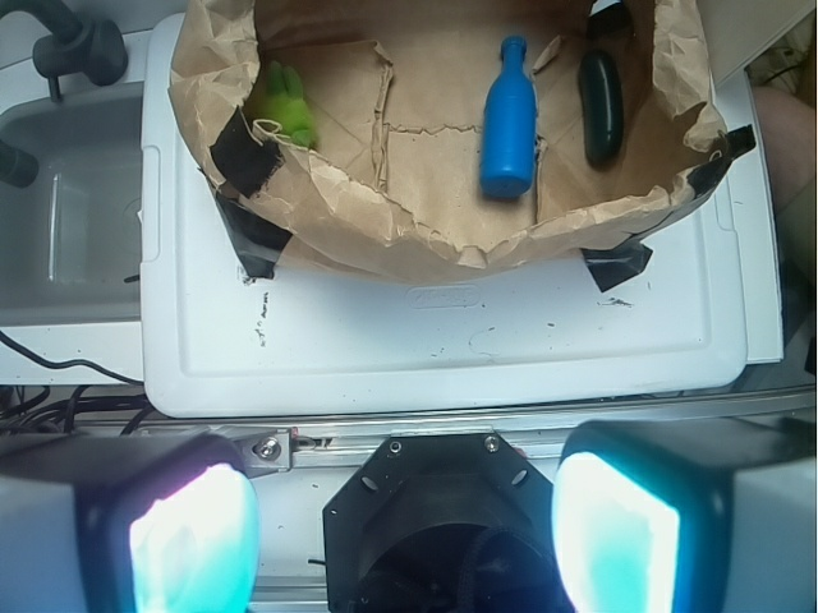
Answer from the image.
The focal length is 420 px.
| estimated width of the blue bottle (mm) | 32 |
